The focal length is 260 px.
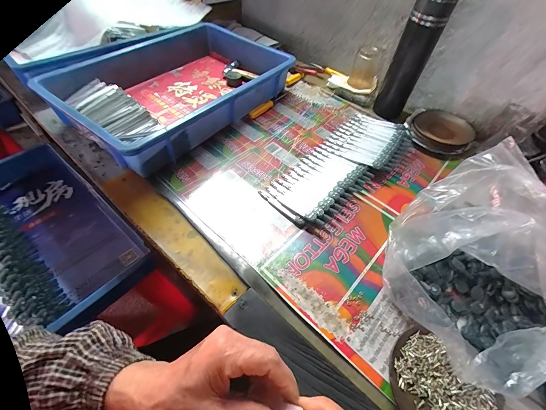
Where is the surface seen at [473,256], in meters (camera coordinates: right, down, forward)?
(0.278, 0.072, 0.357)

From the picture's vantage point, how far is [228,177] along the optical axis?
0.444 m

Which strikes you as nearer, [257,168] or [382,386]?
[382,386]

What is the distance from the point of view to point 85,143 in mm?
475

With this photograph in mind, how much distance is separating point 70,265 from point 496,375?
26.03 inches

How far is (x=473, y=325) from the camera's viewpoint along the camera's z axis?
322 mm

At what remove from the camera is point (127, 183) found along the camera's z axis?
43.1 cm

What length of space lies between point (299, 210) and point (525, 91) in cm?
48.3

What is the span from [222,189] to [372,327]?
0.290 metres

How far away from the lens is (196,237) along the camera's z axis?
37.6 centimetres

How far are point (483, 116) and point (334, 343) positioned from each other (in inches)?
21.88

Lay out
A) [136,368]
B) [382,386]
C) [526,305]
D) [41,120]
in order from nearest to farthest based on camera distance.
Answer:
[136,368] < [382,386] < [526,305] < [41,120]

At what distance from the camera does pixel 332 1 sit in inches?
23.80

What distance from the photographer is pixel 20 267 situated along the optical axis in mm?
430

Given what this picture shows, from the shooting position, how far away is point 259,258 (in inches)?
14.00

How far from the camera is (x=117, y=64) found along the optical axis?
527mm

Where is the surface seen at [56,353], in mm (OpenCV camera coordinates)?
(-202, 139, 241)

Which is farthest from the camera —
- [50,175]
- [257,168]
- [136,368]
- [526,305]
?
[50,175]

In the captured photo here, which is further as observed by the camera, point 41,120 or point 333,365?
point 41,120

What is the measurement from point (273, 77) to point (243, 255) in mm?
385

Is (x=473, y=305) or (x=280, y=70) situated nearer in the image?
(x=473, y=305)

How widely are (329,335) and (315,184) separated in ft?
0.753

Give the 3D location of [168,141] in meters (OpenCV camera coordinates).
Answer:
(-0.163, -0.098, 0.403)
